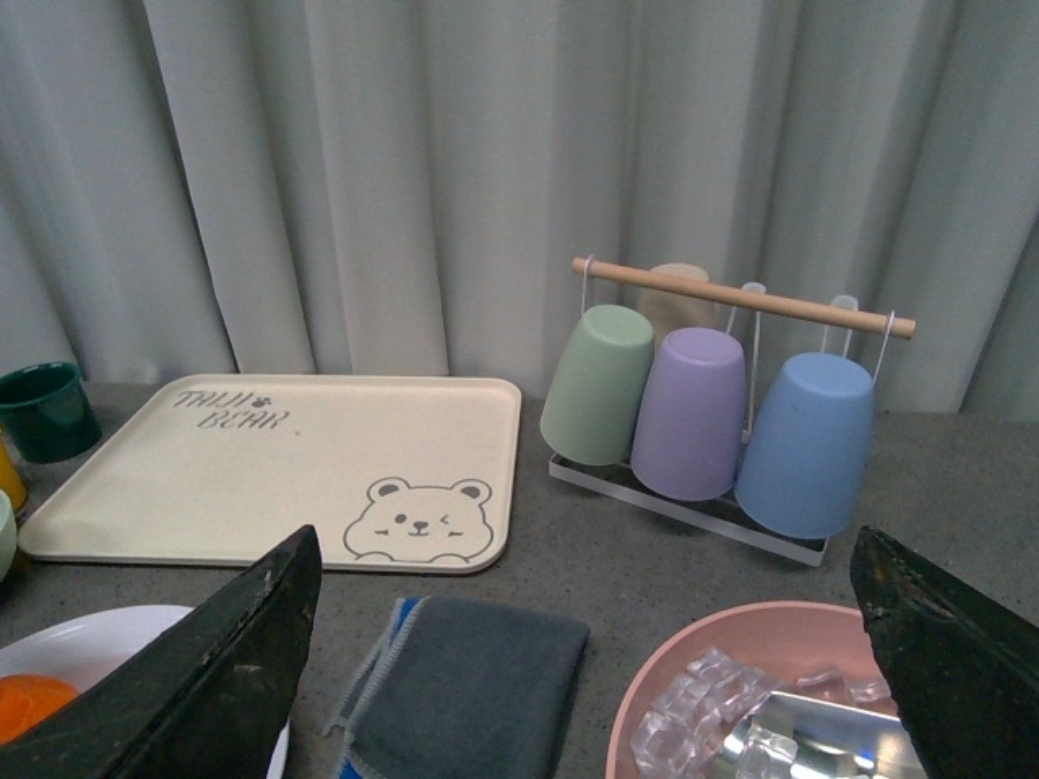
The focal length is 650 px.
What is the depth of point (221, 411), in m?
0.67
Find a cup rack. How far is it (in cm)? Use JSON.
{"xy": [719, 515], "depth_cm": 49.8}
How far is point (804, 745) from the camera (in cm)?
28.5
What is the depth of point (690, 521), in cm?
51.4
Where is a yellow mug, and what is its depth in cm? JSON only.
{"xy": [12, 477], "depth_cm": 54.4}
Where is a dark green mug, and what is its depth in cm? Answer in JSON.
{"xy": [49, 421], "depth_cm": 58.5}
